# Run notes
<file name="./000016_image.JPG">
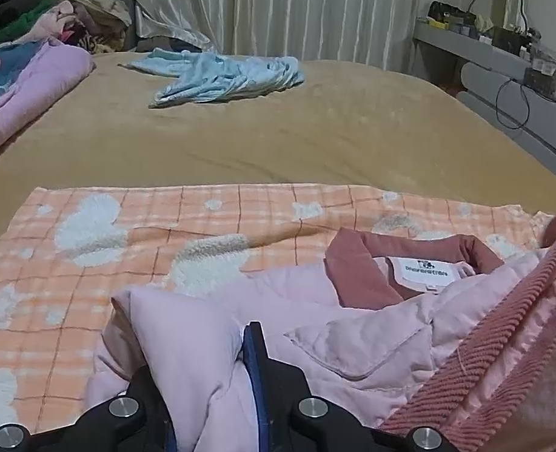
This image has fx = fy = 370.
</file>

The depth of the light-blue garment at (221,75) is 0.92 m.
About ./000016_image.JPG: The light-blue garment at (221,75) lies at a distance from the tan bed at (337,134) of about 0.37 m.
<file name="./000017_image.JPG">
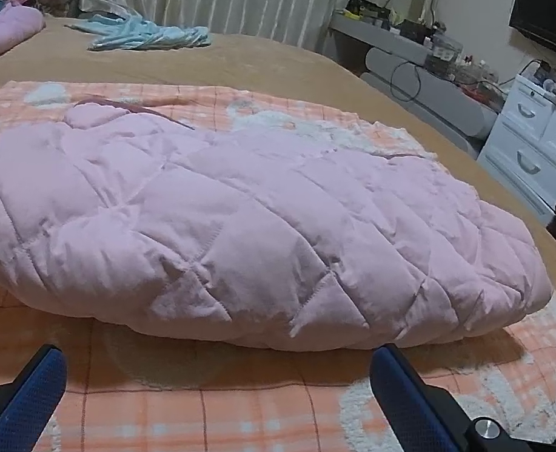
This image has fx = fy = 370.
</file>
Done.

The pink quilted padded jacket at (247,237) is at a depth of 0.24 m.
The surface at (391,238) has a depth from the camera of 0.30 m.
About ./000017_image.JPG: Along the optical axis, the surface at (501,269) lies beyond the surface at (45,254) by 0.15 m.
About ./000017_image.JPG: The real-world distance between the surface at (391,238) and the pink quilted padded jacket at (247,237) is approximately 0.13 m.
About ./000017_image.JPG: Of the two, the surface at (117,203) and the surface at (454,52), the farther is the surface at (454,52).
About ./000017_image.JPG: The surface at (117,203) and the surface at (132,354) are 0.11 m apart.
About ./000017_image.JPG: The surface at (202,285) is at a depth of 0.22 m.
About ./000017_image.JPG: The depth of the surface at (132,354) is 0.24 m.
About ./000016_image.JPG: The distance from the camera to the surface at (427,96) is 1.22 m.
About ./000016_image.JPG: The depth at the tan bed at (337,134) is 0.76 m.
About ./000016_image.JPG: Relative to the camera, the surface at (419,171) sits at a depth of 0.67 m.
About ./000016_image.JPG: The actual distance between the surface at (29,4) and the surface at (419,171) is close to 1.75 m.
